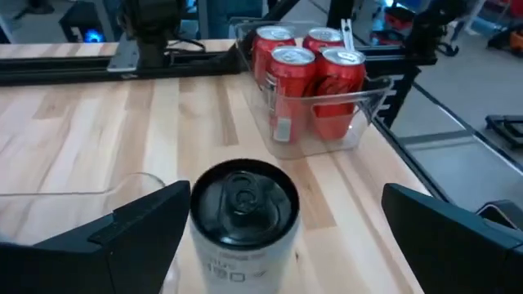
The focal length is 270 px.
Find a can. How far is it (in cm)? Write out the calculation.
Pixel: (243, 216)
Endpoints: (190, 226), (299, 226)
Size in pixels = 299 - 190 = 109 px
True size ≈ 5.3 cm
Depth = focal length · true size / size in pixels = 270 · 5.3 / 109 = 13.1 cm
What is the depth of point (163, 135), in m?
0.40
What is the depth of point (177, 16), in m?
0.46
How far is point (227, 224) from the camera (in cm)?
12.4
